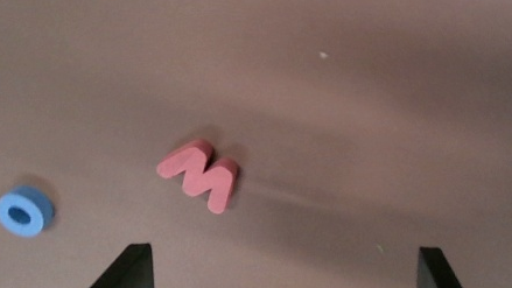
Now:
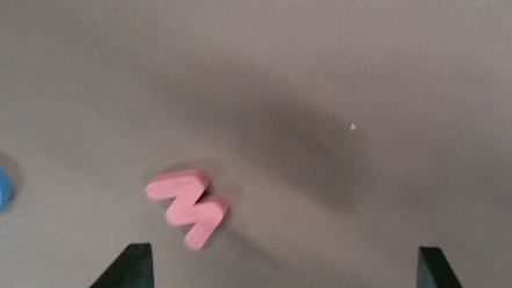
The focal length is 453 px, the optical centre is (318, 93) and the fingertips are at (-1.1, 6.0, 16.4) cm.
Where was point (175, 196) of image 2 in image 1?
[184, 170]
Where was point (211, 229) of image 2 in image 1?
[227, 190]
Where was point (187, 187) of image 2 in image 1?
[191, 158]
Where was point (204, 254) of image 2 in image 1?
[230, 214]
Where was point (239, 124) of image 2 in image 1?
[220, 85]
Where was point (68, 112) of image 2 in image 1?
[68, 122]
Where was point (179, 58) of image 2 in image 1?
[143, 42]
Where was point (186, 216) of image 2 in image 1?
[201, 185]
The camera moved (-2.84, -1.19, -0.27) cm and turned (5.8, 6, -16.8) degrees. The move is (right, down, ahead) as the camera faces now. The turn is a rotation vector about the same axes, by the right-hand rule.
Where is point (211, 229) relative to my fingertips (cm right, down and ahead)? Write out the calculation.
Same point in image 1: (227, 190)
Lens distortion: small
Without the rotation = (227, 190) rotated by (-5.8, -6, 16.8) degrees = (141, 203)
Disparity in x = 141 - 211 = -70 px
Pixels from centre = 141 - 318 = -177 px
Depth = (focal length · move right - pixels from centre · move ahead) / disparity = (453 · (-2.84) - (-177) · (-0.27)) / (-70) = (-1286.52 - 47.79) / (-70) = -1334.31 / (-70) = 19.1 cm
Right of the camera = (x - centre x) · depth / focal length = (211 - 318) · 19.1 / 453 = -4.5 cm
Down from the camera = (y - centre y) · depth / focal length = (229 - 93) · 19.1 / 453 = 5.7 cm
From the fingertips = (right, down, depth) - fingertips = (-4.5, 5.7, 19.1) - (-1.1, 6.0, 16.4) = (-3.4, -0.3, 2.7) cm
Between the fingers? no
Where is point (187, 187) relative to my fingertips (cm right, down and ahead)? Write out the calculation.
Same point in image 1: (191, 158)
Lens distortion: small
Without the rotation = (191, 158) rotated by (-5.8, -6, 16.8) degrees = (115, 159)
Disparity in x = 115 - 187 = -72 px
Pixels from centre = 115 - 318 = -203 px
Depth = (focal length · move right - pixels from centre · move ahead) / disparity = (453 · (-2.84) - (-203) · (-0.27)) / (-72) = (-1286.52 - 54.81) / (-72) = -1341.33 / (-72) = 18.6 cm
Right of the camera = (x - centre x) · depth / focal length = (187 - 318) · 18.6 / 453 = -5.4 cm
Down from the camera = (y - centre y) · depth / focal length = (187 - 93) · 18.6 / 453 = 3.9 cm
From the fingertips = (right, down, depth) - fingertips = (-5.4, 3.9, 18.6) - (-1.1, 6.0, 16.4) = (-4.3, -2.1, 2.2) cm
Between the fingers? no
